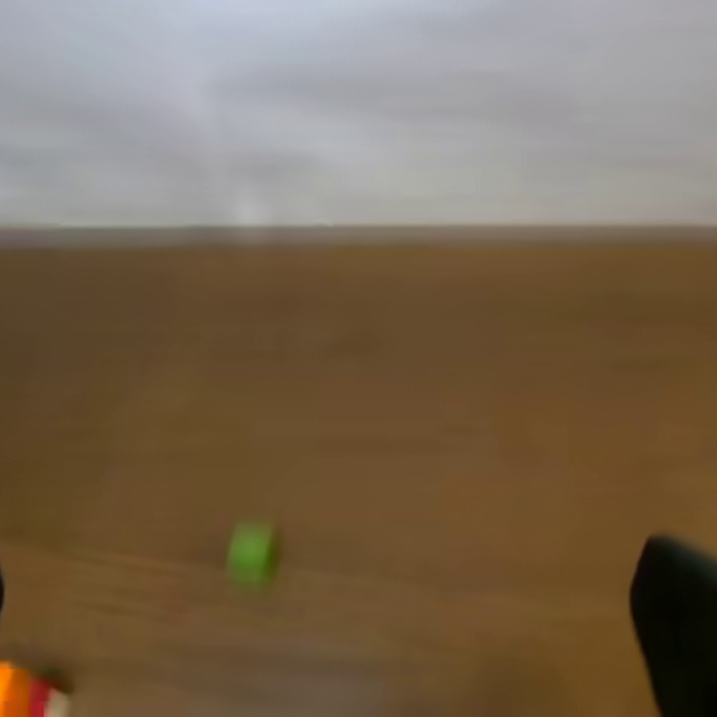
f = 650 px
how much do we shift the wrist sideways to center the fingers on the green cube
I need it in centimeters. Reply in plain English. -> 4.8 centimeters left or so.
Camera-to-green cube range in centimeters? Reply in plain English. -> Depth: 46.3 centimeters.
